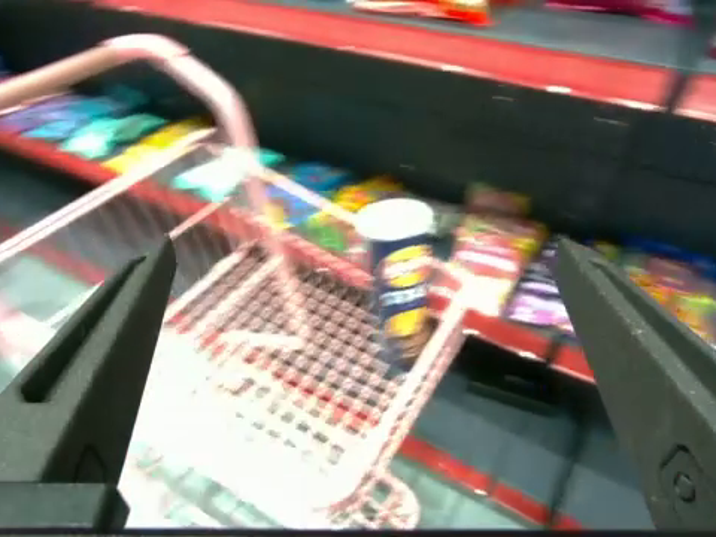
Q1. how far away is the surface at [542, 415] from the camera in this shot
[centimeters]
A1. 111.4 centimeters

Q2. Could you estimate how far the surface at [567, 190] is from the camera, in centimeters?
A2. 92.9 centimeters

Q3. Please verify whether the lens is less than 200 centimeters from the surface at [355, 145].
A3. yes

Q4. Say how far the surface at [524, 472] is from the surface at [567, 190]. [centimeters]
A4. 58.7 centimeters

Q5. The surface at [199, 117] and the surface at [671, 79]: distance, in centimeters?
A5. 104.2 centimeters

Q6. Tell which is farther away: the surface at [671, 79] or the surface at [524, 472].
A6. the surface at [524, 472]

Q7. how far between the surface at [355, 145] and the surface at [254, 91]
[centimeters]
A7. 27.2 centimeters

